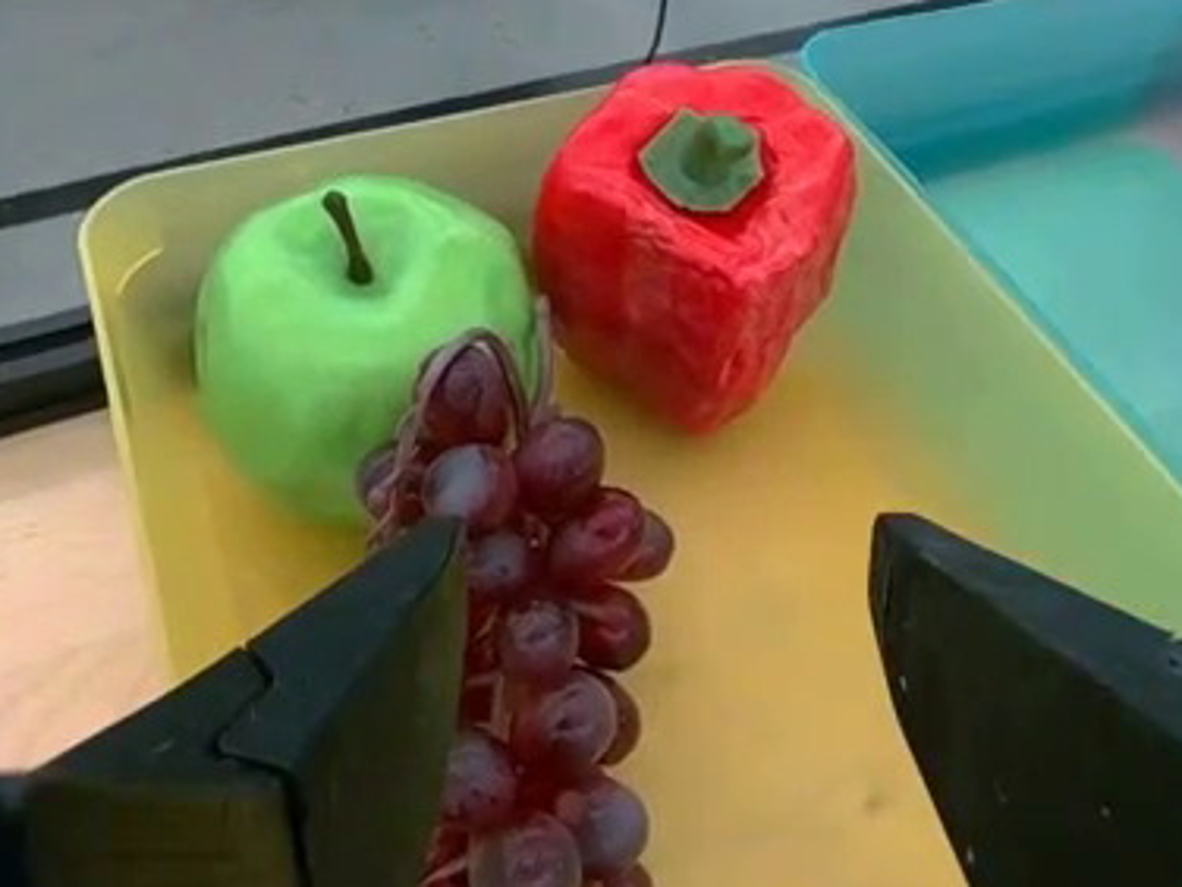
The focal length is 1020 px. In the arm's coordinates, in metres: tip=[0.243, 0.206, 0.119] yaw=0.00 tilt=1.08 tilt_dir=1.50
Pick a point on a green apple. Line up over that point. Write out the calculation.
Green apple: at (366, 268)
Spot straight below the gripper: (585, 788)
Gap right in the picture ≈ -0.046 m
Gap up in the picture ≈ 0.092 m
Picture right, in the arm's axes = (cos(yaw), sin(yaw)) = (cos(0.00), sin(0.00)) = (1.000, 0.000)
Picture up, in the arm's axes = (-sin(yaw), cos(yaw)) = (0.000, 1.000)
Move = gap right × picture right + gap up × picture up = -0.046 × (1.000, 0.000) + 0.092 × (0.000, 1.000) = (-0.046, 0.092) m
Target = tip + move = (0.243, 0.206) + (-0.046, 0.092) = (0.197, 0.298) m
Distance to move = √((-0.046)² + 0.092²) = 0.103 m
Lined up already (within 0.02 m)? 0.103 ≥ 0.02, so no
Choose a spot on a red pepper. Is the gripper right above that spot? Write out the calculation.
Red pepper: at (696, 199)
Spot straight below the gripper: (585, 788)
Gap right in the picture ≈ 0.022 m
Gap up in the picture ≈ 0.119 m
Picture right, in the arm's axes = (cos(yaw), sin(yaw)) = (cos(0.00), sin(0.00)) = (1.000, 0.000)
Picture up, in the arm's axes = (-sin(yaw), cos(yaw)) = (0.000, 1.000)
Move = gap right × picture right + gap up × picture up = 0.022 × (1.000, 0.000) + 0.119 × (0.000, 1.000) = (0.022, 0.119) m
Target = tip + move = (0.243, 0.206) + (0.022, 0.119) = (0.265, 0.325) m
Distance to move = √(0.022² + 0.119²) = 0.121 m
Lined up (within 0.02 m)? 0.121 ≥ 0.02, so no
